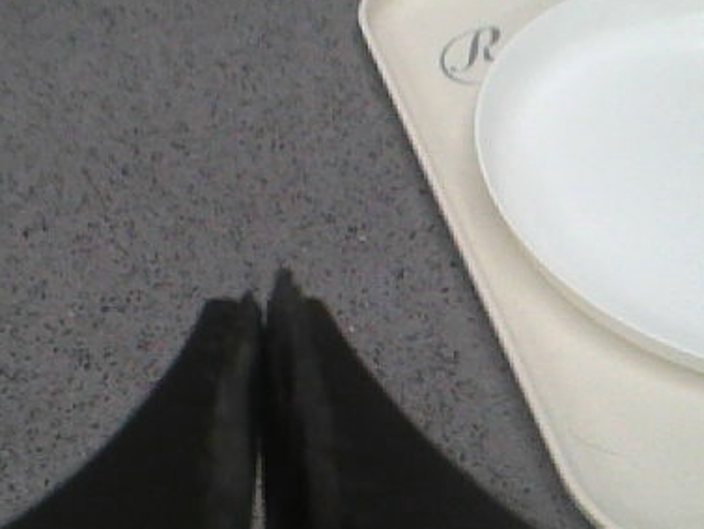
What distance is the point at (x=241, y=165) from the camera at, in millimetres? Somewhere near 359 millimetres.
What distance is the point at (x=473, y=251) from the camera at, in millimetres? Somewhere near 315 millimetres.
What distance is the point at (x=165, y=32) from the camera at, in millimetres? Somewhere near 412 millimetres.
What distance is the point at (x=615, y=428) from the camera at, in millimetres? Somewhere near 288 millimetres.
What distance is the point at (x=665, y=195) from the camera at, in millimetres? Somewhere near 340 millimetres.
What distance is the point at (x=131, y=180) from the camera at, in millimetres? Somewhere near 355 millimetres.
